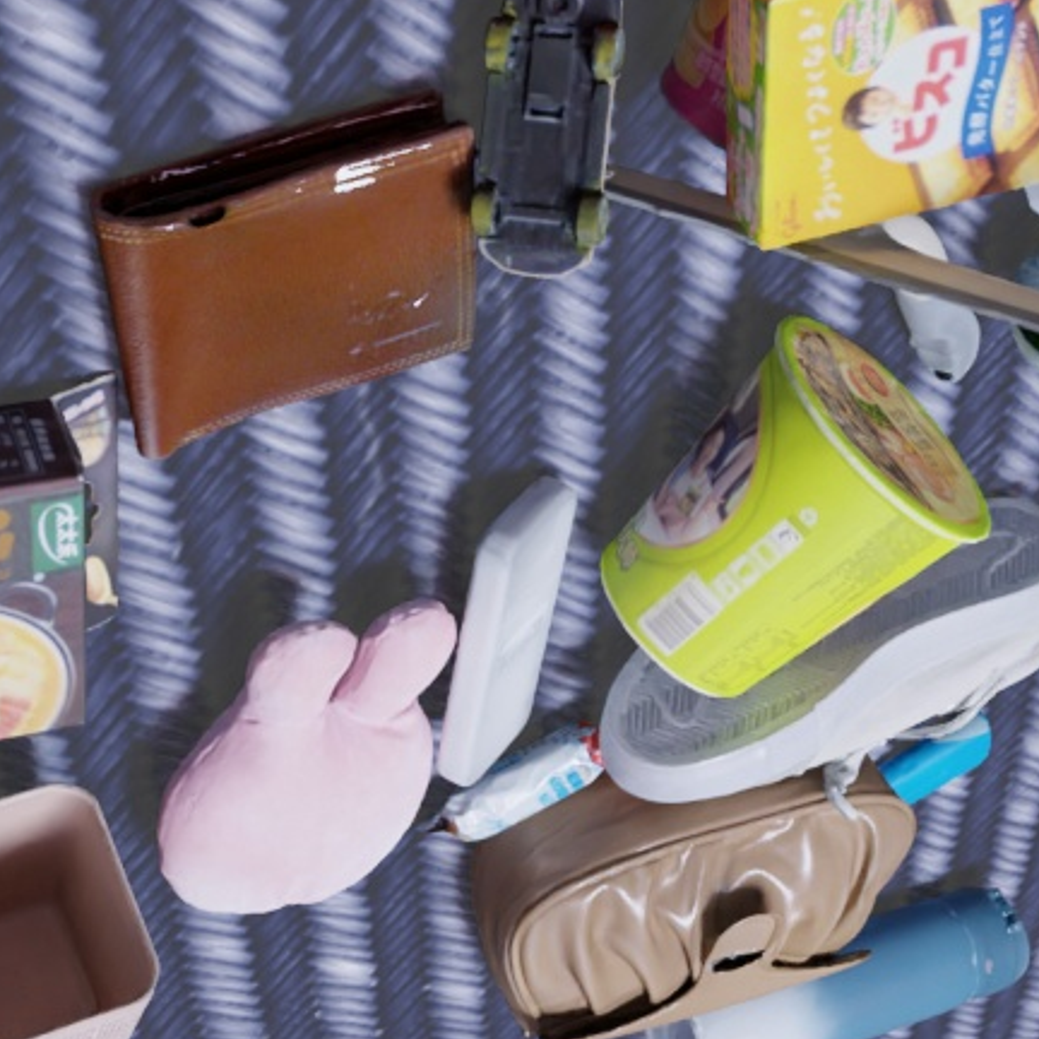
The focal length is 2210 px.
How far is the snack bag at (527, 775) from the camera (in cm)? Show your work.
Opposite edges: (432, 827), (597, 734)
True size across the view ≈ 8.2 cm
Size in the image = sqrt((597 - 432)^2 + (827 - 734)^2) = 189 px
Distance = focal length * true size / size in the image = 2210 * 8.2 / 189 = 95.9 cm
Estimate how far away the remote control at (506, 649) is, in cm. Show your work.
Opposite edges: (539, 475), (468, 785)
True size across the view ≈ 12.6 cm
Size in the image = sqrt((539 - 468)^2 + (785 - 475)^2) = 318 px
Distance = focal length * true size / size in the image = 2210 * 12.6 / 318 = 87.6 cm
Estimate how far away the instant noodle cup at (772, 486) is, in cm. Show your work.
Opposite edges: (610, 603), (922, 405)
True size across the view ≈ 14.4 cm
Size in the image = sqrt((922 - 610)^2 + (603 - 405)^2) = 370 px
Distance = focal length * true size / size in the image = 2210 * 14.4 / 370 = 86.0 cm
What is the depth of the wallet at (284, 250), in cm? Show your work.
Opposite edges: (110, 318), (470, 198)
True size across the view ≈ 12.2 cm
Size in the image = sqrt((470 - 110)^2 + (318 - 198)^2) = 379 px
Distance = focal length * true size / size in the image = 2210 * 12.2 / 379 = 71.1 cm
